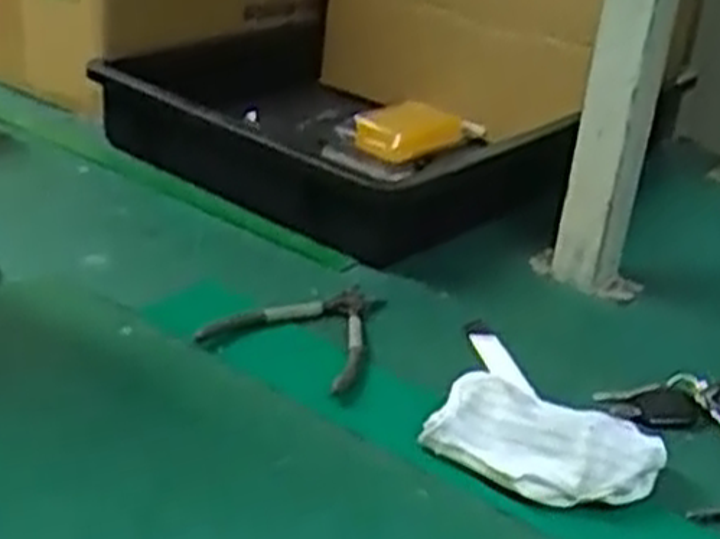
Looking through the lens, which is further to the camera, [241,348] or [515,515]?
[241,348]

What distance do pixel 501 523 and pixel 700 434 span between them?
174 mm

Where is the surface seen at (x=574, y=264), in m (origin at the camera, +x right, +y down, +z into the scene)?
(0.167, -0.004, 0.846)

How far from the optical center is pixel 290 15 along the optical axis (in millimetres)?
1168

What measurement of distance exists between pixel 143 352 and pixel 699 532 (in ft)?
1.14

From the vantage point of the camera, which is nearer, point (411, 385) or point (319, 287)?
point (411, 385)

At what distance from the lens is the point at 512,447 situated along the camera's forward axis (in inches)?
24.16

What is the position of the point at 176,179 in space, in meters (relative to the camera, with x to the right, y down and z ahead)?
(-0.153, -0.075, 0.903)

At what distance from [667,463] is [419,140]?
1.588 feet

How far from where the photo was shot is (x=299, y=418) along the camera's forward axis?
655 mm

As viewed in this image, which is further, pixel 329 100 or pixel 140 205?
pixel 329 100

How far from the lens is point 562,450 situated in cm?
60.4

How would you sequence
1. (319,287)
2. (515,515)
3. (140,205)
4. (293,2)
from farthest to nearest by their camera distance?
(293,2)
(140,205)
(319,287)
(515,515)

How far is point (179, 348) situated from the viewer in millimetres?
705

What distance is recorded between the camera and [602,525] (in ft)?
1.94

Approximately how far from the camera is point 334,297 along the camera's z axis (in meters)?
0.78

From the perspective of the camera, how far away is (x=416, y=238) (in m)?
0.90

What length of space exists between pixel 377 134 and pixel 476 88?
0.22 metres

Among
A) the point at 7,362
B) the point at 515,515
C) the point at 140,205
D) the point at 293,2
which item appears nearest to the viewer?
the point at 515,515

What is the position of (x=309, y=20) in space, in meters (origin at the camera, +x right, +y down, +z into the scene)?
(-0.055, -0.272, 1.178)

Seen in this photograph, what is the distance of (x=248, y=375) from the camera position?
691 mm

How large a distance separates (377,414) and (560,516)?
0.13m

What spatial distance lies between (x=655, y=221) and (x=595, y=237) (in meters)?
0.13
